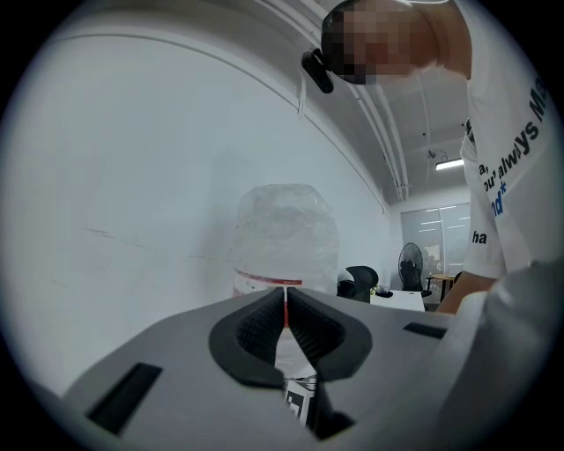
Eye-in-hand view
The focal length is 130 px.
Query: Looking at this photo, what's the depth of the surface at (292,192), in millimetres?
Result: Approximately 242 mm.
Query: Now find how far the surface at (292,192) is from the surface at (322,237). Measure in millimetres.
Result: Approximately 106 mm.
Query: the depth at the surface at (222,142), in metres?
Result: Approximately 0.404 m.
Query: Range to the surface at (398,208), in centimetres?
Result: Approximately 314.2 cm.
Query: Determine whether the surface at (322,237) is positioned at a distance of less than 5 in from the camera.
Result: Nope.
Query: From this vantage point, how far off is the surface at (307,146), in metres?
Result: Approximately 0.744 m.
